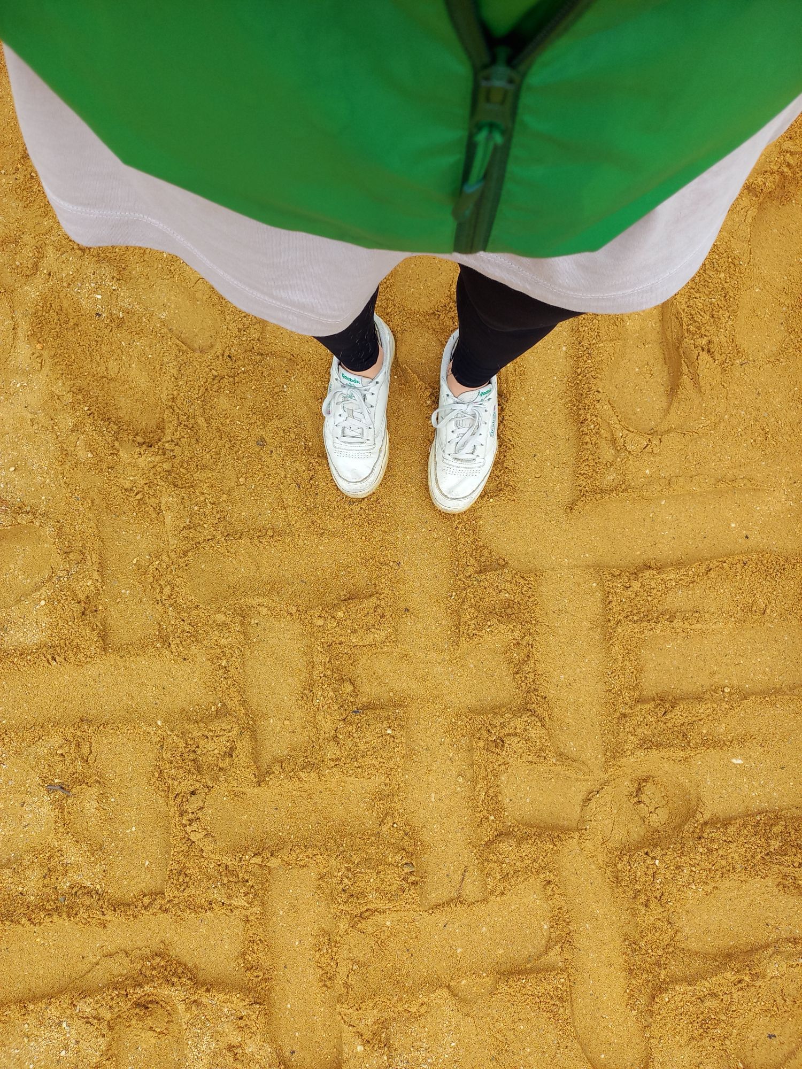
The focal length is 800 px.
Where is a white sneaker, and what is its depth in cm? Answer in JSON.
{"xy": [358, 422], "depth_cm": 113.0}
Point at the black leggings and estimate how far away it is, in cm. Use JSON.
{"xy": [478, 324], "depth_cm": 89.4}
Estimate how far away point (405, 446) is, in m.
1.212
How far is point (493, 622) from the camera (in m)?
1.152
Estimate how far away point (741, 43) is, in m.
0.490
